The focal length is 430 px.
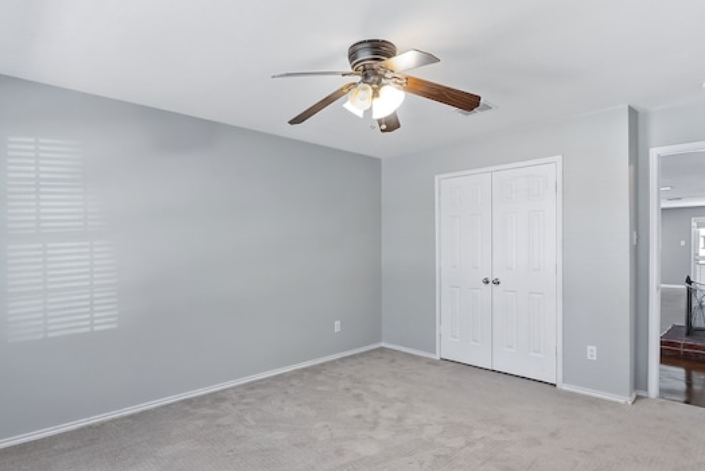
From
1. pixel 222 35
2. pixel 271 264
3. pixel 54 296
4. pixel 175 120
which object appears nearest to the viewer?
pixel 222 35

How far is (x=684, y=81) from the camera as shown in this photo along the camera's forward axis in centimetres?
292

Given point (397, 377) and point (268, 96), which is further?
point (397, 377)

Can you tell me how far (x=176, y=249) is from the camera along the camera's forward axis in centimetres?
342

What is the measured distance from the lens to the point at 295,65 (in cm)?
251

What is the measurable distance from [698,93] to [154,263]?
13.7ft

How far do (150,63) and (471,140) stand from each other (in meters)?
3.04

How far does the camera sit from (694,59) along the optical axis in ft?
8.48

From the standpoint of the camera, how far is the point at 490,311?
4293 mm

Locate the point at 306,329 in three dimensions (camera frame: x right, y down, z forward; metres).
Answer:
(-0.48, 0.96, 4.40)

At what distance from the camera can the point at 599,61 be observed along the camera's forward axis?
8.44 ft

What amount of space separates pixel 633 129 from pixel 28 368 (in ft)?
15.5

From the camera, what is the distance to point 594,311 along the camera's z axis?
3.62 metres

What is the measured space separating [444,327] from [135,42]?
379 cm

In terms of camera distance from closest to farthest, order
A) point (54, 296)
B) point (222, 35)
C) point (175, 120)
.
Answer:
point (222, 35) < point (54, 296) < point (175, 120)

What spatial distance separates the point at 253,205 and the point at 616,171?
3.06 metres

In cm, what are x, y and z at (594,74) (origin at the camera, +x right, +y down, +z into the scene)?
(152, -101, 278)

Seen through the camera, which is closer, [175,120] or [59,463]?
[59,463]

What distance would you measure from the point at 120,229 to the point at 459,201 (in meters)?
3.17

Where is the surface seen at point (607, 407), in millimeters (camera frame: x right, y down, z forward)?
(1933, 1306, 3338)

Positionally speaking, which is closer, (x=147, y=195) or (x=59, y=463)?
(x=59, y=463)

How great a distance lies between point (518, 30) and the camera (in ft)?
7.12

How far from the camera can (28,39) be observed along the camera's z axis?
2.18 metres
